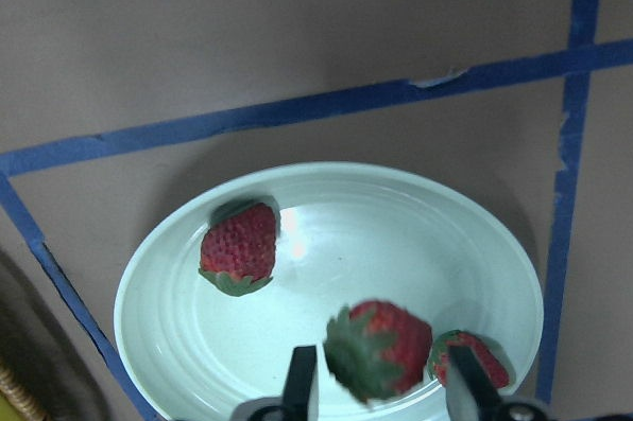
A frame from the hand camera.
TCP vertical move in camera frame for the strawberry at pixel 376,346:
up
the plate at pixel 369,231 distance (gripper tips) (cm):
7.5
the strawberry at pixel 376,346 lateral position vs fingertips (cm; use signs: + is left):
0.3
